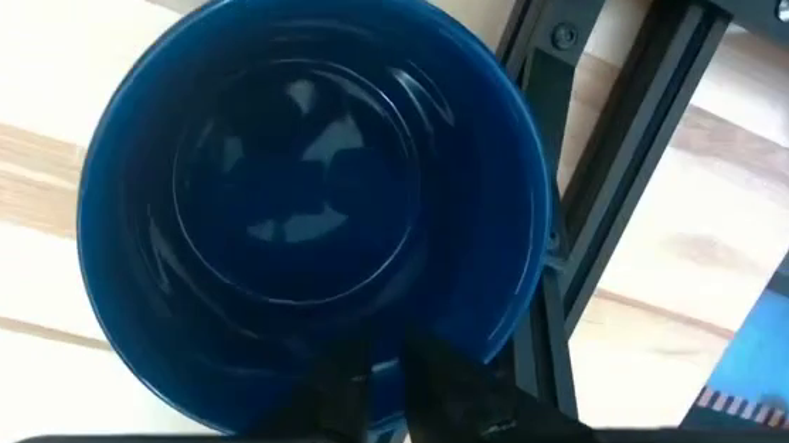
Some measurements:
For the tool tip to get to the dark blue mug @ (313, 196), move it 1.9 cm left, 1.9 cm up and 6.1 cm forward.
